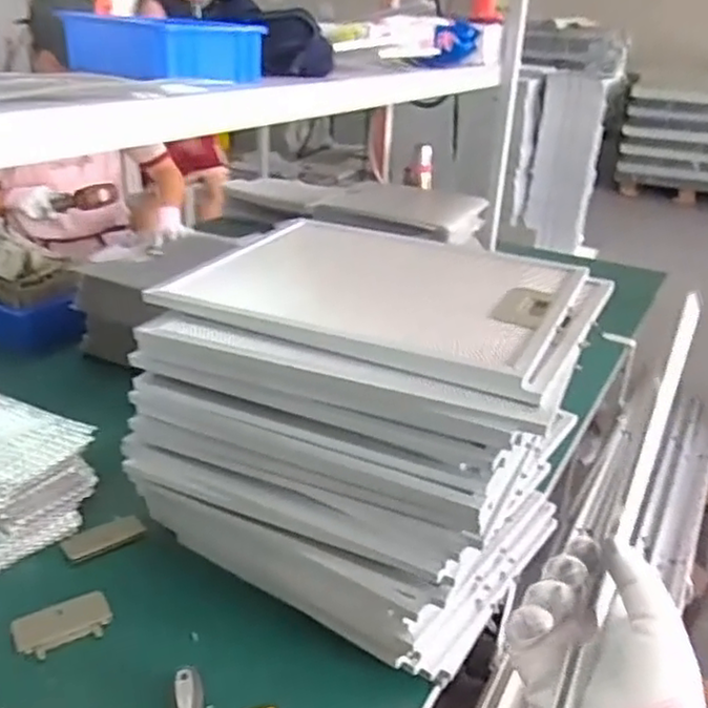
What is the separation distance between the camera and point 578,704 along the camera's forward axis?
1.267 ft

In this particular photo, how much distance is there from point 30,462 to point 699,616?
144.6 cm

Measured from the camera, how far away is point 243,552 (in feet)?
2.358

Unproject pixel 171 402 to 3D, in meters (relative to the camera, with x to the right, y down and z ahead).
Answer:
(-0.167, 0.045, 0.654)

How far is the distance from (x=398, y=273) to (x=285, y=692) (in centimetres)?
39.8

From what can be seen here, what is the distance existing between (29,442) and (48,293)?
0.474 m

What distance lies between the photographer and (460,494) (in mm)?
534

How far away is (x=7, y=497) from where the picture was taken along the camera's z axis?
0.722 m

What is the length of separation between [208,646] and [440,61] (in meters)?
1.161

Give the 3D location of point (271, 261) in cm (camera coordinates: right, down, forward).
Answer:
(-8.0, -9.1, 69.4)

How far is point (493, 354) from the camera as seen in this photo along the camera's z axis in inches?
20.96

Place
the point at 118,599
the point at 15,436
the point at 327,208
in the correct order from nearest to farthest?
the point at 118,599 < the point at 15,436 < the point at 327,208

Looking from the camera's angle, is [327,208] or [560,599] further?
[327,208]

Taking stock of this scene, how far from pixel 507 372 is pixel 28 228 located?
5.432 feet

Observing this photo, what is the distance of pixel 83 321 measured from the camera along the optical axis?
1159 mm

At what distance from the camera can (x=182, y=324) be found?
599 mm

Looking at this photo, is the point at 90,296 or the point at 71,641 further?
the point at 90,296

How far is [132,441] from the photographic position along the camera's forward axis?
26.98 inches

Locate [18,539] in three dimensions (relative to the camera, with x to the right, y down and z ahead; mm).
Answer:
(-360, 199, 764)

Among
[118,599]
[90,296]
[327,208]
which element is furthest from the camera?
[327,208]

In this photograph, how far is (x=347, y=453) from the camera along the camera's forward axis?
1.927 feet

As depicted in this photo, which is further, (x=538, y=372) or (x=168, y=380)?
(x=168, y=380)

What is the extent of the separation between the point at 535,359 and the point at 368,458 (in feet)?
0.507
